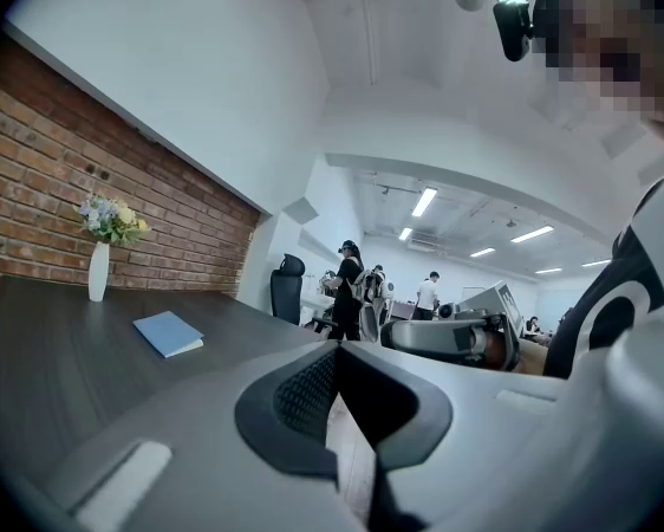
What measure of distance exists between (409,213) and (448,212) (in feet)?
2.912

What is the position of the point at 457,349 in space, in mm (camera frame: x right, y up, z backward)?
(98, -66, -115)

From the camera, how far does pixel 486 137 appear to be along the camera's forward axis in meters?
1.088

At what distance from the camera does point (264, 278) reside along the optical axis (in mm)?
1345

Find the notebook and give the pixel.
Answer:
[170, 333]

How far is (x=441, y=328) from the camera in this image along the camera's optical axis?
123 millimetres

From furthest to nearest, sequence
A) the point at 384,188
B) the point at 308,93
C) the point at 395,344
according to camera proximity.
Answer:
1. the point at 384,188
2. the point at 308,93
3. the point at 395,344

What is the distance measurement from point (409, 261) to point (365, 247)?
4.279 ft

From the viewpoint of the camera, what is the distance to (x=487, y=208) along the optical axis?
266.5cm

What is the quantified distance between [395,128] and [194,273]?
1914mm

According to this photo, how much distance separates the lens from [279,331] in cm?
82.6

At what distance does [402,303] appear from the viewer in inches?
178.94

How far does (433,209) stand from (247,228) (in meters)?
3.639

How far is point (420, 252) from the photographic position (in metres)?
4.700

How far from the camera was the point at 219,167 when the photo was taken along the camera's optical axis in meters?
0.750

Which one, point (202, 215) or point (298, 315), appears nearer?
point (202, 215)

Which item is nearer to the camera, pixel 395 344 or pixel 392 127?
pixel 395 344

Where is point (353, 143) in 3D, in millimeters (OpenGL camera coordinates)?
(187, 1070, -1360)
